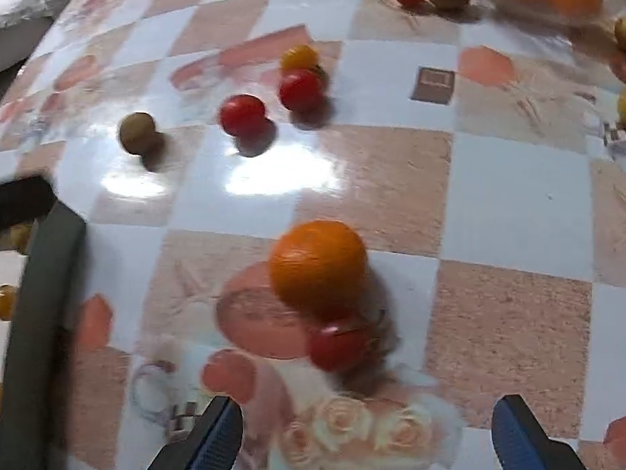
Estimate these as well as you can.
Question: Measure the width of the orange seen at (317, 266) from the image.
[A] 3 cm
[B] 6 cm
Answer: [A] 3 cm

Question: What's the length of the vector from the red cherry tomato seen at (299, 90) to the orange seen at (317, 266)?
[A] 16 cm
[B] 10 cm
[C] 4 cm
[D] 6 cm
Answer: [B] 10 cm

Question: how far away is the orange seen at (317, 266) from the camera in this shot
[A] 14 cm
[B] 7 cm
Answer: [A] 14 cm

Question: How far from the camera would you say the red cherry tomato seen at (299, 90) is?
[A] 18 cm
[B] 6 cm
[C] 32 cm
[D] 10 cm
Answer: [A] 18 cm

